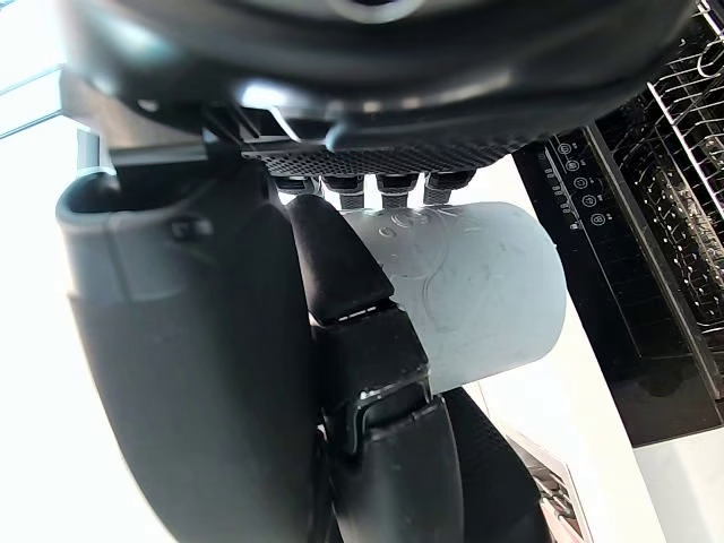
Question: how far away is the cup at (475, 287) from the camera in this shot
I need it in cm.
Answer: 10.4

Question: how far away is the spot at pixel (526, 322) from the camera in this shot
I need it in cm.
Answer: 10.7

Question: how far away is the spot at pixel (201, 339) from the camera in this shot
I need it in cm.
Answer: 4.7

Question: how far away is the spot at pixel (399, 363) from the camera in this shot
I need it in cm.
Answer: 6.6

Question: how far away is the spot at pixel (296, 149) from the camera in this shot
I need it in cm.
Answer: 6.8

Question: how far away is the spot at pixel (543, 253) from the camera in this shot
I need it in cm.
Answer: 11.1

